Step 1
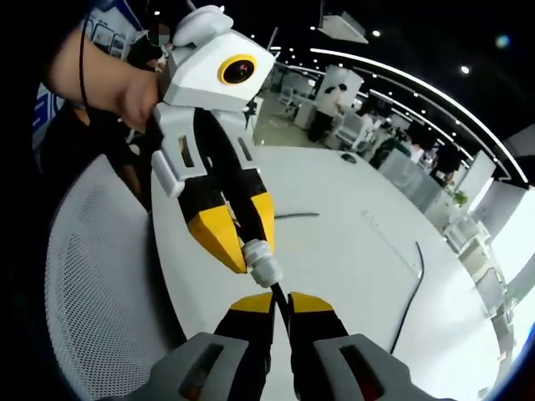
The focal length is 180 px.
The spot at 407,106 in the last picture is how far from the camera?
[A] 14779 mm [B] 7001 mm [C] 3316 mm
C
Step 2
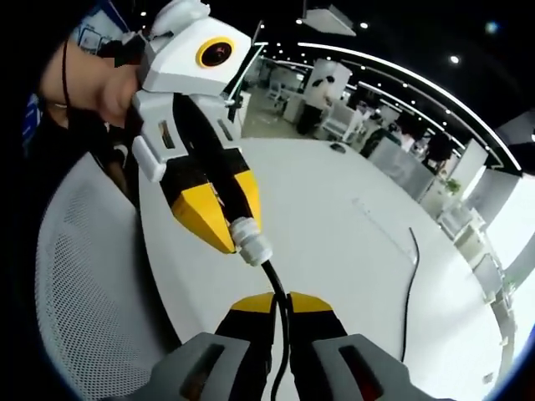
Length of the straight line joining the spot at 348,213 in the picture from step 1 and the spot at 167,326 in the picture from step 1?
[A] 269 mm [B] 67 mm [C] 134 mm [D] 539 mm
D
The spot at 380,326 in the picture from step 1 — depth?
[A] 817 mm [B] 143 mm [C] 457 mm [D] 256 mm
D
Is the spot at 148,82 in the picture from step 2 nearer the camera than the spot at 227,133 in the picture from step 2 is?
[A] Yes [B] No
A
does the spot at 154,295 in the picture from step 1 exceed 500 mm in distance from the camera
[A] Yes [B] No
B
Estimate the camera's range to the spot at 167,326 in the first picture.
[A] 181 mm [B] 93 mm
A
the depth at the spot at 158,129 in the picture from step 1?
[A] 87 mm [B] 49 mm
A
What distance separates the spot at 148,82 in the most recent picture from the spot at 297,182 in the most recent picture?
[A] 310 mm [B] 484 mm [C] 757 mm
B
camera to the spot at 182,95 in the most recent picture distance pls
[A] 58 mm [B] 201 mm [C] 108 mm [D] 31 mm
C
